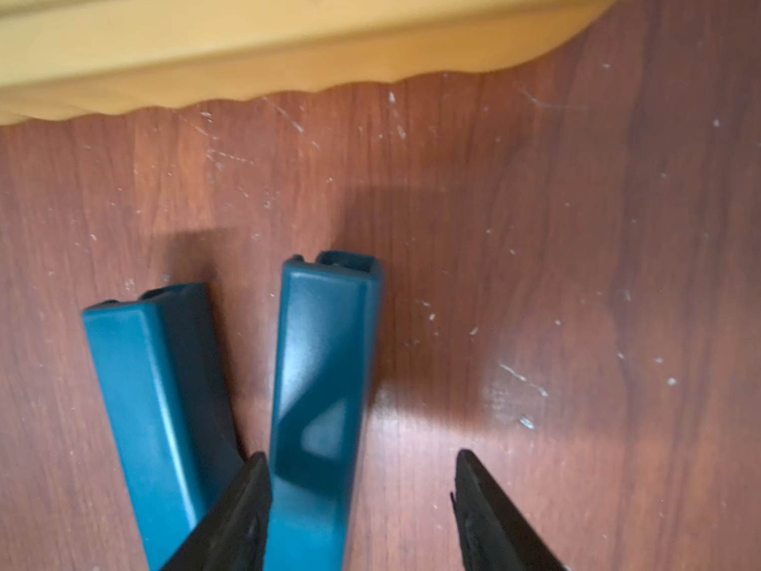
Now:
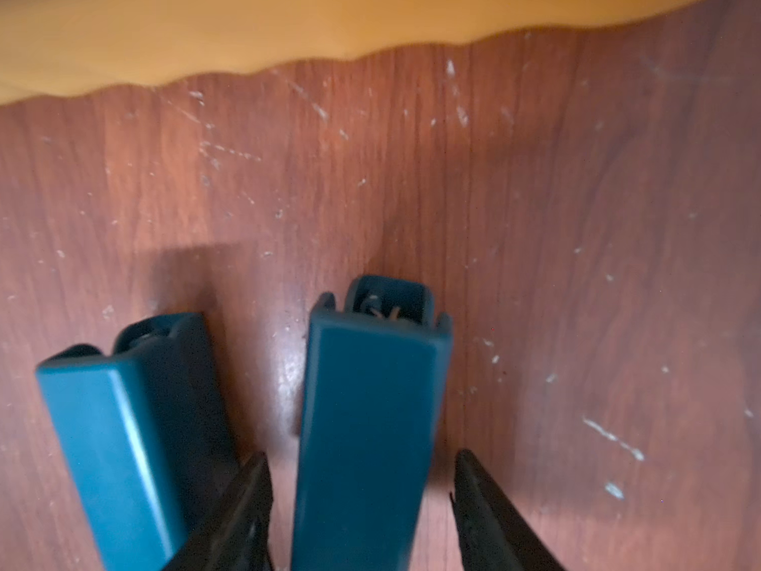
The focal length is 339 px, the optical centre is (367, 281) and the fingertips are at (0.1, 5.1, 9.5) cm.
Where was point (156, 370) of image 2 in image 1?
[171, 316]
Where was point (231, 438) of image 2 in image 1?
[226, 387]
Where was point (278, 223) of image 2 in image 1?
[266, 211]
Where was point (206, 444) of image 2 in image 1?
[207, 383]
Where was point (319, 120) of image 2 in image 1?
[297, 134]
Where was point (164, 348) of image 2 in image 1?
[178, 300]
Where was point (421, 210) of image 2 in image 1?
[373, 201]
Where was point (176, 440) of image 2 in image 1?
[185, 374]
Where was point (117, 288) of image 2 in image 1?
[137, 264]
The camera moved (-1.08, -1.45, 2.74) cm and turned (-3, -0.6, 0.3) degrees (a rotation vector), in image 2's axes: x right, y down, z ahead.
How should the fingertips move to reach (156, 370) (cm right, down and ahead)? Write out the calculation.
In image 1: (171, 316)
Lens distortion: small
With the camera's turn undone = (171, 316) rotated by (3, 0.6, -0.3) degrees = (177, 299)
Shift in y = 299 − 370 = -71 px
Pixels from centre = 299 − 281 = 18 px
Depth = (focal length × move down − pixels from centre × move ahead) ÷ shift = (339 × (-1.45) − 18 × 2.74) ÷ (-71) = (-491.55 − 49.32) ÷ (-71) = -540.87 ÷ (-71) = 7.6 cm
Right of the camera = (x − centre x) × depth ÷ focal length = (156 − 367) × 7.6 ÷ 339 = -4.7 cm
Down from the camera = (y − centre y) × depth ÷ focal length = (370 − 281) × 7.6 ÷ 339 = 2.0 cm
Offset = (right, down, depth) − fingertips = (-4.7, 2.0, 7.6) − (0.1, 5.1, 9.5) = (-4.8, -3.1, -1.9) cm
Between the fingers? no
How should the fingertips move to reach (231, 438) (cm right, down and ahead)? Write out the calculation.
In image 1: (226, 387)
Lens distortion: small
With the camera's turn undone = (226, 387) rotated by (3, 0.6, -0.3) degrees = (233, 368)
Shift in y = 368 − 438 = -70 px
Pixels from centre = 368 − 281 = 87 px
Depth = (focal length × move down − pixels from centre × move ahead) ÷ shift = (339 × (-1.45) − 87 × 2.74) ÷ (-70) = (-491.55 − 238.38) ÷ (-70) = -729.93 ÷ (-70) = 10.4 cm
Right of the camera ≈ -4.2 cm
Down from the camera ≈ 4.5 cm
Offset = (right, down, depth) − fingertips = (-4.2, 4.5, 10.4) − (0.1, 5.1, 9.5) = (-4.3, -0.6, 0.9) cm
Between the fingers? maybe
